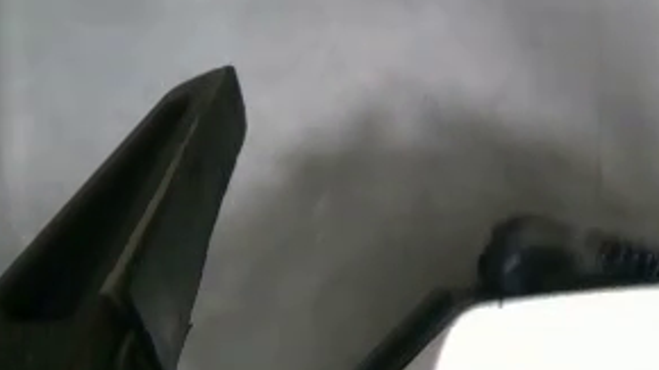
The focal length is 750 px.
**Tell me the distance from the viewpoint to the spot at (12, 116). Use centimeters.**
70.6 cm

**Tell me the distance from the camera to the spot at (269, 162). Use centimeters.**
72.0 cm

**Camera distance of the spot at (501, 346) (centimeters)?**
49.9 cm

